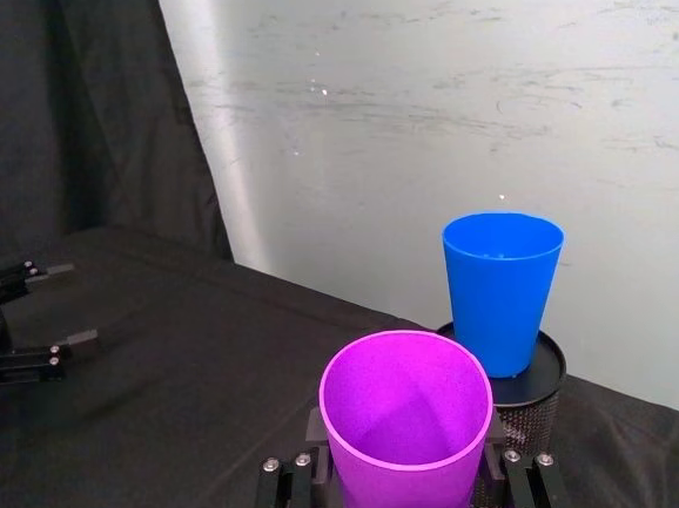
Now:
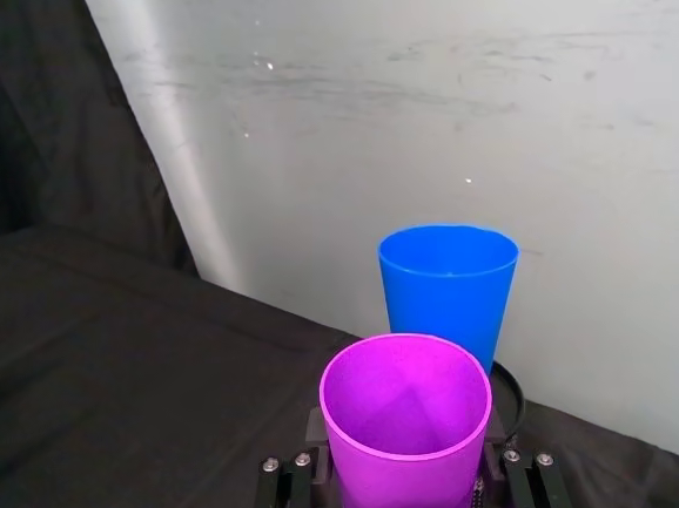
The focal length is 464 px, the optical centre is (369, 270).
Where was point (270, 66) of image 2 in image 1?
[325, 92]
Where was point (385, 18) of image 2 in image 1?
[434, 52]
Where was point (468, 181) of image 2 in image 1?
[501, 197]
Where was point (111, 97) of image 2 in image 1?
[178, 116]
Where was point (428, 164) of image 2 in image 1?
[465, 182]
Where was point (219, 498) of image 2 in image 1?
[293, 438]
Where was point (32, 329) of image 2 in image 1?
[113, 305]
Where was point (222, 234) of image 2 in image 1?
[263, 246]
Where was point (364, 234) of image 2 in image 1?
[401, 246]
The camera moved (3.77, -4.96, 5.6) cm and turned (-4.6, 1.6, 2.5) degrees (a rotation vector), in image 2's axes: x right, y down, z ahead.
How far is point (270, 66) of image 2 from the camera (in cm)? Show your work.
Match in image 1: (325, 92)
Lens distortion: small
Corrected for the turn = (325, 92) rotated by (4.6, -1.6, -2.5) degrees = (301, 50)
Shift in x = 301 - 270 = 31 px
Pixels from centre = 301 - 369 = -68 px
Depth = (focal length * move right - pixels from centre * move ahead) / shift = (464 * 3.77 - (-68) * 5.6) / 31 = (1749.28 - (-380.8)) / 31 = 2130.08 / 31 = 68.7 cm
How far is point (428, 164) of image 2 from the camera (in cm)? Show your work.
Match in image 1: (465, 182)
Lens distortion: small
Corrected for the turn = (465, 182) rotated by (4.6, -1.6, -2.5) degrees = (448, 139)
Shift in y = 139 - 164 = -25 px
Pixels from centre = 139 - 270 = -131 px
Depth = (focal length * move down - pixels from centre * move ahead) / shift = (464 * (-4.96) - (-131) * 5.6) / (-25) = (-2301.44 - (-733.6)) / (-25) = -1567.84 / (-25) = 62.7 cm
